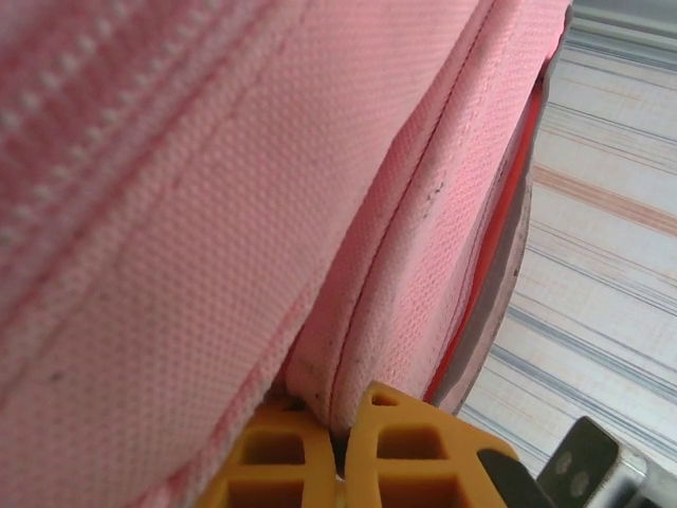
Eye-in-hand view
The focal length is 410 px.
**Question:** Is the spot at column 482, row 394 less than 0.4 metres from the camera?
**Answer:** nope

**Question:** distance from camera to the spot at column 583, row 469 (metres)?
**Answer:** approximately 0.149 metres

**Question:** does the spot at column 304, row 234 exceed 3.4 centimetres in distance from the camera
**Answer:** yep

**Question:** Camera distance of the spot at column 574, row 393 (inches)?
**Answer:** approximately 25.4 inches

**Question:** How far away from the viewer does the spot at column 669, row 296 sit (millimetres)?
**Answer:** approximately 611 millimetres

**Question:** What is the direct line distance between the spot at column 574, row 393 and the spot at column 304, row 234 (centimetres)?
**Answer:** approximately 73.5 centimetres

